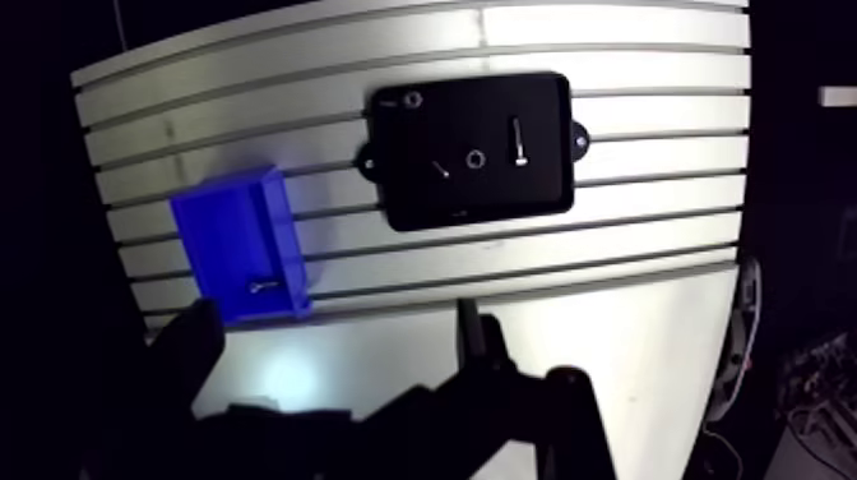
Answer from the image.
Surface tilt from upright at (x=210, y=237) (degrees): 4°
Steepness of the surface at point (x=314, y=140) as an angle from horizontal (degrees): 0°
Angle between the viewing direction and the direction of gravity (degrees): 21°
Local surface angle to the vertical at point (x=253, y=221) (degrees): 87°
